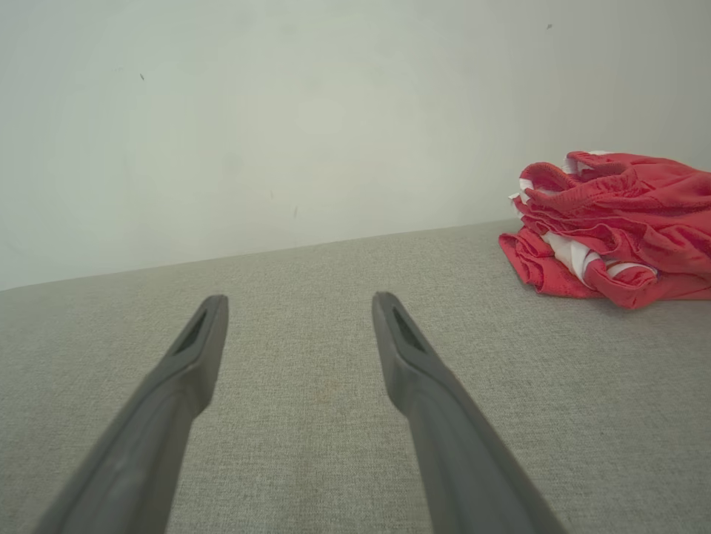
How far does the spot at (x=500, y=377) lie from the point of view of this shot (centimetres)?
23.6 centimetres
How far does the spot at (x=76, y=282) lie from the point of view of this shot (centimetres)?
47.5 centimetres
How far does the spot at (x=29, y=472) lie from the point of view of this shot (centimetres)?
19.8 centimetres
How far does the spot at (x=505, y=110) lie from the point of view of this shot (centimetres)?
58.1 centimetres
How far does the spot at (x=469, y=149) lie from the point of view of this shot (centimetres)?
60.3 centimetres
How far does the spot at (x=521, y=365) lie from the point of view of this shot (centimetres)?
24.3 centimetres
